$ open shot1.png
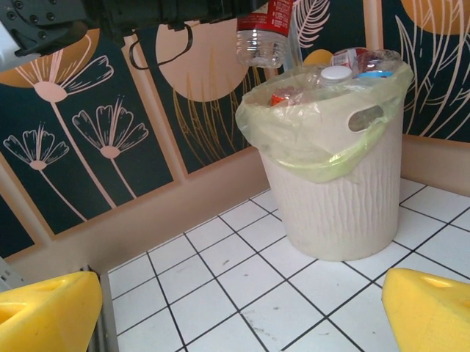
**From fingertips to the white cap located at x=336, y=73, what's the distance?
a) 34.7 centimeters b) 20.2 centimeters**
a)

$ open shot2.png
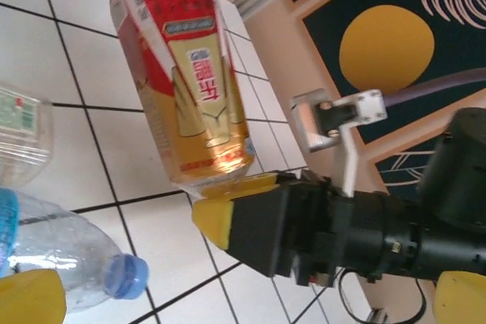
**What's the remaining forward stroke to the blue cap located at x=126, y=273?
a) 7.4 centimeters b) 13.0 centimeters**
b)

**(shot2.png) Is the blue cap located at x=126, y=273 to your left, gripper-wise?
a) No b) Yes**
b)

